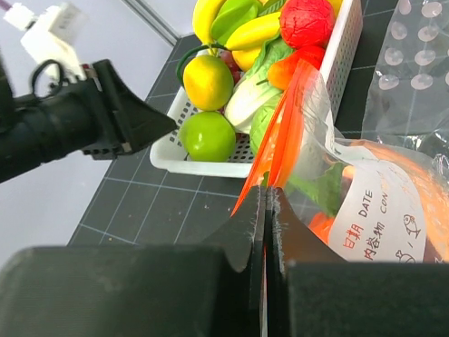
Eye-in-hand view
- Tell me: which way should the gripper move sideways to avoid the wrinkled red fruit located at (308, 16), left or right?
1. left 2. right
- 1. left
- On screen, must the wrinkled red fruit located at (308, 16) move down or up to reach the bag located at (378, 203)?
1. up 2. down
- 2. down
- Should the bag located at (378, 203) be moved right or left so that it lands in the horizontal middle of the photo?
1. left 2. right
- 1. left
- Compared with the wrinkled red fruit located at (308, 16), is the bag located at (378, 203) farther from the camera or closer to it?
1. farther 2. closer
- 2. closer
